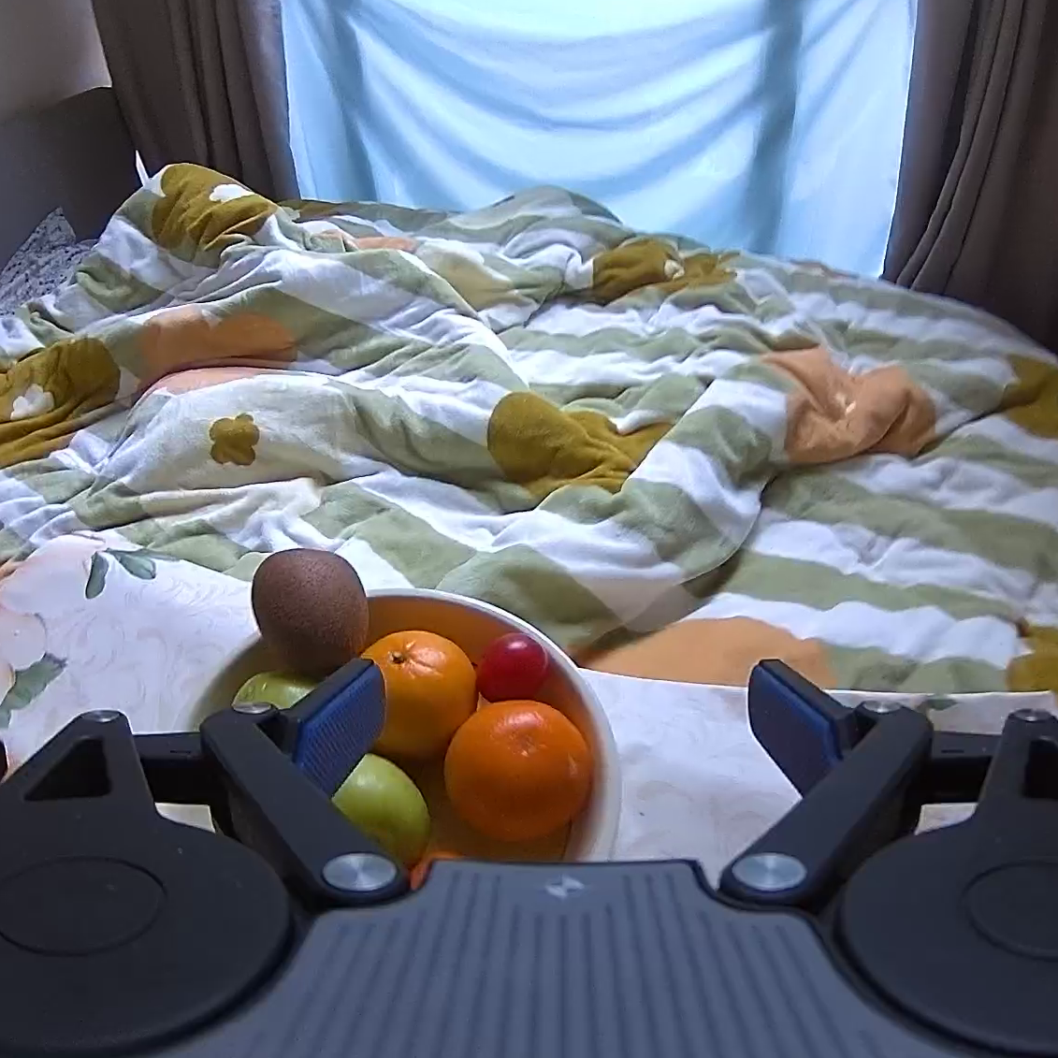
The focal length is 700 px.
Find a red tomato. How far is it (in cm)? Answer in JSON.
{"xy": [513, 666], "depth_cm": 29.0}
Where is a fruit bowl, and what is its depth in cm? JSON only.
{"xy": [450, 615], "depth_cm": 32.5}
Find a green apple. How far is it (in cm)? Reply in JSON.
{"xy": [377, 797], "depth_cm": 23.6}
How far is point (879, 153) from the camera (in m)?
1.139
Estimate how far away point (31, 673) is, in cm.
32.1
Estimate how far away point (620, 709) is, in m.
0.336
